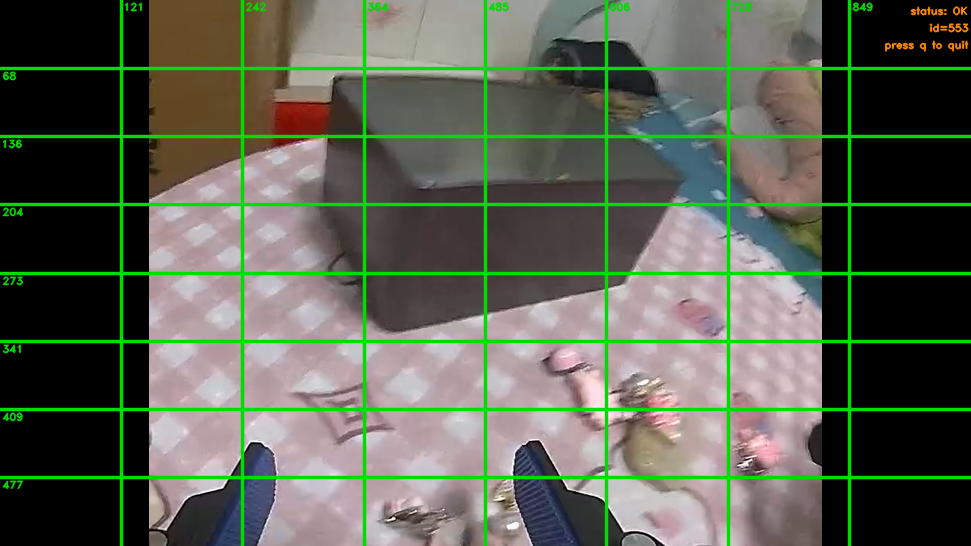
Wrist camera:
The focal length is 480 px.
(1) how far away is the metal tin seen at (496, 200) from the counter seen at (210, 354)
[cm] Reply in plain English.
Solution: The distance is about 11.5 cm.
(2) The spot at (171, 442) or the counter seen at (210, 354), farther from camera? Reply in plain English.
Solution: That's the counter seen at (210, 354).
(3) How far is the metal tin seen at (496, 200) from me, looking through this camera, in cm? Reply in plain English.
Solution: Depth: 15.9 cm.
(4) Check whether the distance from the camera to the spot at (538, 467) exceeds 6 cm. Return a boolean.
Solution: true
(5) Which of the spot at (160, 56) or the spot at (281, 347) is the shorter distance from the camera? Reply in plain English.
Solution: The spot at (281, 347).
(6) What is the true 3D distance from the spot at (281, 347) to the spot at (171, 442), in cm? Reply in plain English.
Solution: It's about 5.5 cm.
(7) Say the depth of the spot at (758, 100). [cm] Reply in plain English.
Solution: That's 144.7 cm.
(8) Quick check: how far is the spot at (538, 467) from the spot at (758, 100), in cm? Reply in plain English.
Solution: Around 180.4 cm, point to point.
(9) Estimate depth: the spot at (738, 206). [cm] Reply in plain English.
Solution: Maybe 123.7 cm.
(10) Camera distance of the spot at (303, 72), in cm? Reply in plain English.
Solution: Approximately 115.0 cm.
